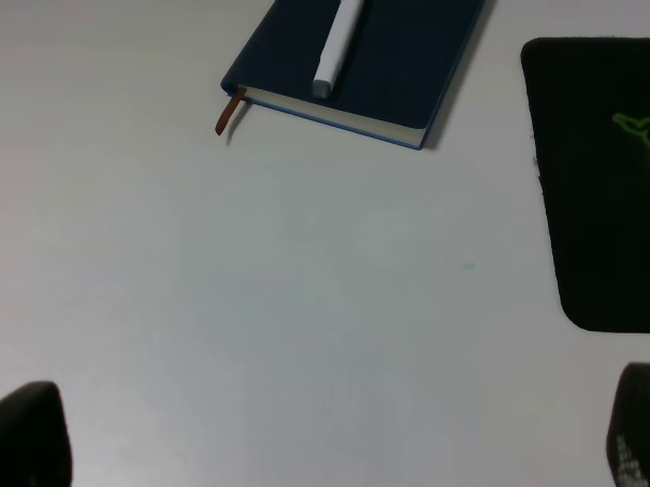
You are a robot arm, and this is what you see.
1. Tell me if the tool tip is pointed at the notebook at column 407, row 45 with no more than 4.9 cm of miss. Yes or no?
No.
